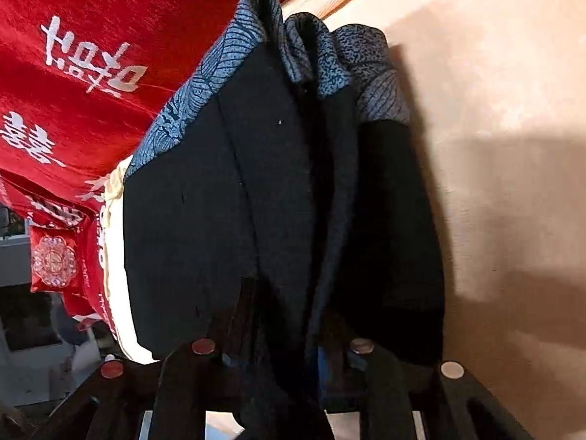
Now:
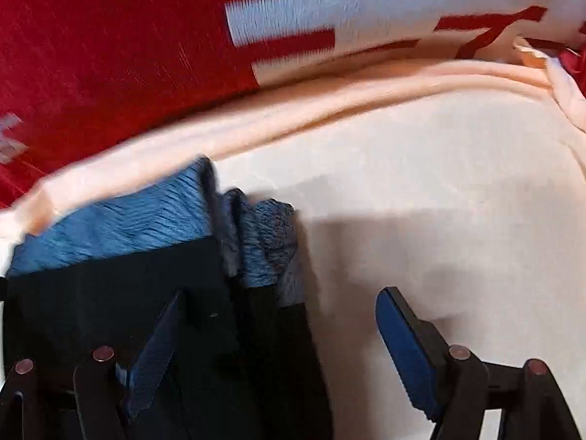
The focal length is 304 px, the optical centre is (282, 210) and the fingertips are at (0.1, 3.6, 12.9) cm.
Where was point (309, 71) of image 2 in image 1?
out of view
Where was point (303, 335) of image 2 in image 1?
[399, 159]
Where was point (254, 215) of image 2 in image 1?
[333, 36]
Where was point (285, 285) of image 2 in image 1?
[370, 98]
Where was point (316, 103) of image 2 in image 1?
out of view
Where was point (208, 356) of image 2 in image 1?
[276, 173]
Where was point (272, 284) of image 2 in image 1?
[346, 88]
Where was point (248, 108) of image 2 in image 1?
out of view
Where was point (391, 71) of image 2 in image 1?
out of view
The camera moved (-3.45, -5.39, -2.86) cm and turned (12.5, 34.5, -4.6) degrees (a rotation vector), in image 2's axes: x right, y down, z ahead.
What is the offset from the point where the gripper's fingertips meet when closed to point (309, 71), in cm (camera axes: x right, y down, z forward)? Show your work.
Match in image 1: out of view, so can't triangulate
Estimated depth: about 19.5 cm
Right of the camera: about 1.8 cm
Down from the camera: about -9.6 cm
Offset = (right, down, depth) - fingertips = (1.8, -9.6, 19.5) - (0.1, 3.6, 12.9) = (1.7, -13.2, 6.6) cm
Between the fingers? no
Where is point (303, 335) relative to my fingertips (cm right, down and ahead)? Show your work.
Match in image 1: (399, 159)
Lens distortion: too large to triangulate
Estimated depth: about 14.1 cm
Right of the camera: about 1.0 cm
Down from the camera: about 6.1 cm
Offset = (right, down, depth) - fingertips = (1.0, 6.1, 14.1) - (0.1, 3.6, 12.9) = (0.9, 2.5, 1.2) cm
Between the fingers? no
